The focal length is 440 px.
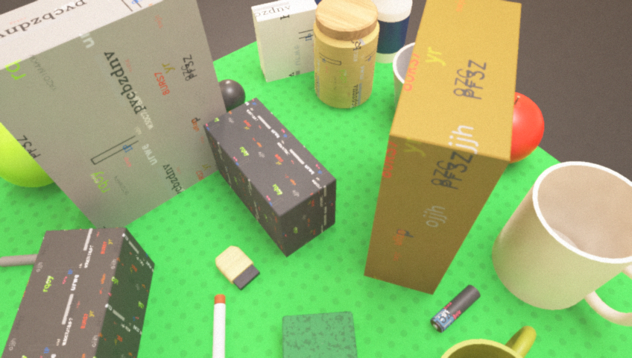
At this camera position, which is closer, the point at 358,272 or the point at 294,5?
the point at 358,272

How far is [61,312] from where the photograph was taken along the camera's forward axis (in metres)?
0.319

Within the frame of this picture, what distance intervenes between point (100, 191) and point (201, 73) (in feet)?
0.460

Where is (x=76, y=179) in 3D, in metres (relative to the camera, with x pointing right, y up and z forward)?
(-0.201, 0.000, 0.367)

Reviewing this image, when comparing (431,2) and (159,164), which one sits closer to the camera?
(431,2)

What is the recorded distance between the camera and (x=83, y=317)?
1.039ft

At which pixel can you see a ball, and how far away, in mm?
(232, 94), 501 mm

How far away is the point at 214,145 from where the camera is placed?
0.419 metres

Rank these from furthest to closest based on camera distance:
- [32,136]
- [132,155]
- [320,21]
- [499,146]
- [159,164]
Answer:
[320,21]
[159,164]
[132,155]
[32,136]
[499,146]

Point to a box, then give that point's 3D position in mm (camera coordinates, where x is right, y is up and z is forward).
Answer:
(285, 37), at (-36, 166, 514)

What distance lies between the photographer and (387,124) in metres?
0.516

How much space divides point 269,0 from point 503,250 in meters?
1.642

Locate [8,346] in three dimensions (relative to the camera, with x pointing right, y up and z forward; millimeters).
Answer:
(-216, -117, 306)

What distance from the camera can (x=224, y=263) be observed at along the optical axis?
407 mm

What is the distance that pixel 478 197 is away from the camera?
26.3 centimetres

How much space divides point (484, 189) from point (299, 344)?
194mm

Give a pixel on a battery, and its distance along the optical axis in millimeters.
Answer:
(454, 308), 376 millimeters

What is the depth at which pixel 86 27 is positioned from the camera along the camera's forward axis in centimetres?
29.6

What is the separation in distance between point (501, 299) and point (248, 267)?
23.3cm

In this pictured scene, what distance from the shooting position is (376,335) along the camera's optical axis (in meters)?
0.378

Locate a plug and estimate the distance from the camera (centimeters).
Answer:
[236,267], 40.5 centimeters
